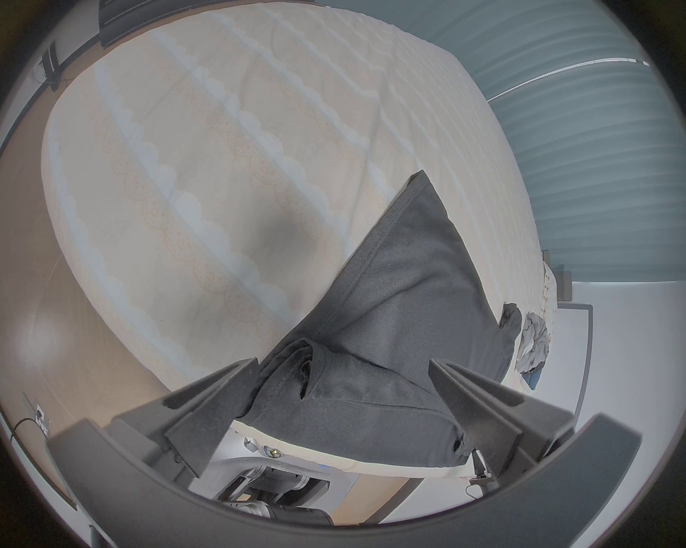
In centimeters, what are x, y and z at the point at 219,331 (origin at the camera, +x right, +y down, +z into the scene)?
(-8.2, 3.9, 10.8)

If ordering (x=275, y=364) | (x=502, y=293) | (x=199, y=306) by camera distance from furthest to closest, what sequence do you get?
(x=502, y=293) > (x=275, y=364) > (x=199, y=306)

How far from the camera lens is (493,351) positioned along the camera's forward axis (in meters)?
0.33

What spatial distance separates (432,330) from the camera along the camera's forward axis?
20.2cm

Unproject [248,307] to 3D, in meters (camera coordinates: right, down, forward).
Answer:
(-0.063, 0.023, 0.117)

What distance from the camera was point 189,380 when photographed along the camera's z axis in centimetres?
9.8

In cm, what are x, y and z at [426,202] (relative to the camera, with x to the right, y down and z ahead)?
(9.4, -8.0, 18.7)

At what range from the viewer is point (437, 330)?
0.21 meters

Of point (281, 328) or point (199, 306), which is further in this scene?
point (281, 328)

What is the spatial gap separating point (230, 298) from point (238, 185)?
0.256ft

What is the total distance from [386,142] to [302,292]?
0.18 meters

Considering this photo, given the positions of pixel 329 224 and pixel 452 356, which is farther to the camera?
pixel 452 356

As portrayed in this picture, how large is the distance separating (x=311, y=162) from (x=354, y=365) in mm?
173

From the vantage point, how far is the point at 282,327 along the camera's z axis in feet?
0.42

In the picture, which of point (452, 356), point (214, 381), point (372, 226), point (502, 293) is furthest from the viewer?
point (502, 293)

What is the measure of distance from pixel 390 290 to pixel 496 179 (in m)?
0.52

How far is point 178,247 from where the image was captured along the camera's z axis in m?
0.10

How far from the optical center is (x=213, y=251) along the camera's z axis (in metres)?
0.11

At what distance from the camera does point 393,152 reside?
18.2 cm

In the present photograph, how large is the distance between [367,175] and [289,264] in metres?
0.11

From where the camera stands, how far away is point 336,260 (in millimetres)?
148

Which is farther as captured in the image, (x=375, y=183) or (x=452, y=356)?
(x=452, y=356)
